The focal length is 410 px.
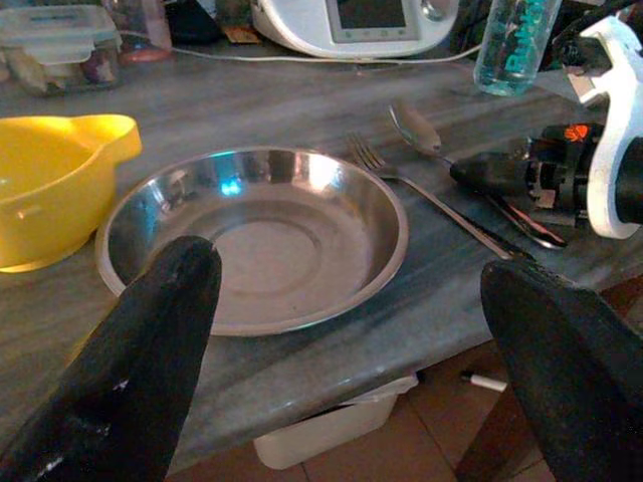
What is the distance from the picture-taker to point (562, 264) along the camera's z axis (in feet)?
0.781

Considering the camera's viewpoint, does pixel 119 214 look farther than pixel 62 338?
Yes

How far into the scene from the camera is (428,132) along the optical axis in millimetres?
354

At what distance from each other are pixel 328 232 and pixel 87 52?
333 millimetres

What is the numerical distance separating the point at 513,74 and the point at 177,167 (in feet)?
1.277

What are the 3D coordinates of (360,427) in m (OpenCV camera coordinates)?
(0.075, 0.385, 0.817)

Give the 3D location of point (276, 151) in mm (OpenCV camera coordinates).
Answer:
(-31, -58, 272)

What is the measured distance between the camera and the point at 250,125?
1.242ft

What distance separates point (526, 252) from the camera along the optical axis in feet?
0.808

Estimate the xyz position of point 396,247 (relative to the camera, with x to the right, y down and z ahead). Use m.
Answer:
(0.037, 0.005, 0.204)

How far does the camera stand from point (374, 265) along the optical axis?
0.721 ft

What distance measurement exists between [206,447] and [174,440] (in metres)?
0.097

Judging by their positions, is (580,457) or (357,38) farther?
(357,38)

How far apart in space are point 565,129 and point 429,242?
99mm

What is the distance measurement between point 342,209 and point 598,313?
7.72 inches

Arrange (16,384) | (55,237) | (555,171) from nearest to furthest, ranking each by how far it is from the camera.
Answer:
(16,384)
(55,237)
(555,171)

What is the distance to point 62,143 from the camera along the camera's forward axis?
9.87 inches

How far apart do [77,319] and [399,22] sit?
1.672ft

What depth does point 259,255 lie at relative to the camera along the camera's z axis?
0.236 metres

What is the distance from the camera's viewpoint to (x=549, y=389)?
0.074 metres

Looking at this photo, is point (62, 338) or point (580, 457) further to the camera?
point (62, 338)

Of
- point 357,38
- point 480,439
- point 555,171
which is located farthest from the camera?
point 480,439

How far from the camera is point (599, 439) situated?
0.062 m
